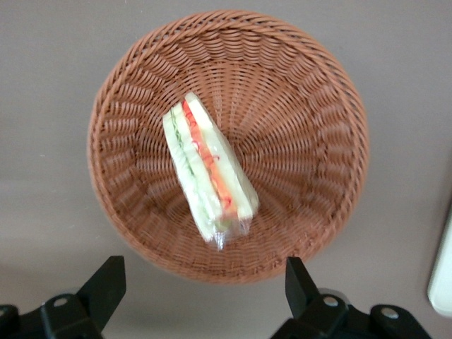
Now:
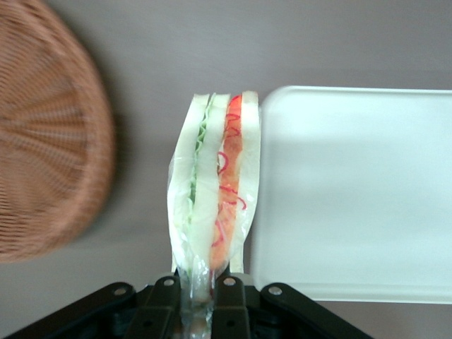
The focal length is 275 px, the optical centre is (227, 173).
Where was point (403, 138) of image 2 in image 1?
out of view
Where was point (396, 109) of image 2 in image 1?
out of view
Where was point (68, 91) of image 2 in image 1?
[308, 130]
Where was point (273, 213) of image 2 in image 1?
out of view
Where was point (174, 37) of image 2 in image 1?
[403, 84]
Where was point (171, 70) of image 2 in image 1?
[394, 112]
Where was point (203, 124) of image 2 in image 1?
moved
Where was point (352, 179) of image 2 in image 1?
out of view
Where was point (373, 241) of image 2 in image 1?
out of view
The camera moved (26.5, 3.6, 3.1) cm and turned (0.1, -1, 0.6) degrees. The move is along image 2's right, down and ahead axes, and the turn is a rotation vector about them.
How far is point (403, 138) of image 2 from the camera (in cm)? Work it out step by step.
Match in image 1: out of view, so can't triangulate
Estimated depth ≈ 30.5 cm
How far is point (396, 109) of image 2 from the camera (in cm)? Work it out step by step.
Match in image 1: out of view, so can't triangulate
Estimated depth ≈ 29.7 cm
